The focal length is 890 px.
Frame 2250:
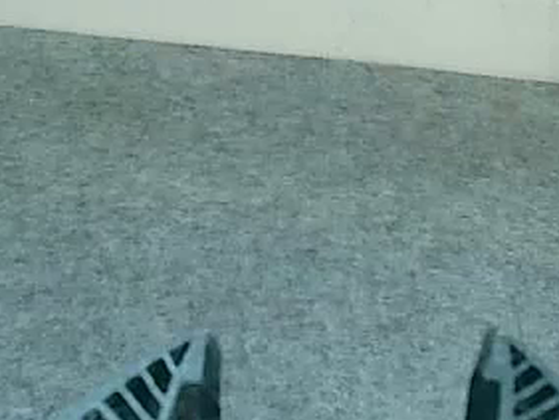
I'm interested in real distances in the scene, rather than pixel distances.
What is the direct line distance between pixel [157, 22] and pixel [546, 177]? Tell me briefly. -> 0.245 metres or so.
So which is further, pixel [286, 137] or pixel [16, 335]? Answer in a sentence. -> Pixel [286, 137] is further away.
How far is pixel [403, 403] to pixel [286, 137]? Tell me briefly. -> Just about 0.176 metres.
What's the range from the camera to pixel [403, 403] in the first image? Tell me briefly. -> 0.345 metres from the camera.
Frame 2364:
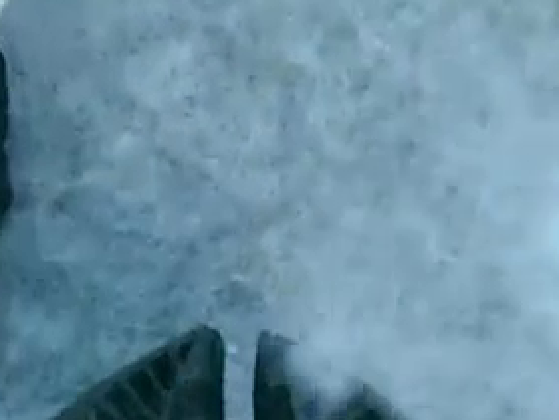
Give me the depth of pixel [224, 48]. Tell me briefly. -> Depth: 0.148 metres.
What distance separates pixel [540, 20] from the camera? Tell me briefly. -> Maybe 0.152 metres.
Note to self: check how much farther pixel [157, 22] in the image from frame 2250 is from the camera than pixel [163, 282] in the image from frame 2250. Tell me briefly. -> Something like 0.163 metres.
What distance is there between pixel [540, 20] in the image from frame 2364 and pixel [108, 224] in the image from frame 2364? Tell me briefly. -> 0.080 metres or so.
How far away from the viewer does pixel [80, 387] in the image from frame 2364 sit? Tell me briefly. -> 0.140 metres or so.
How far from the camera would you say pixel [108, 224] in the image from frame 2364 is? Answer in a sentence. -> That's 0.143 metres.
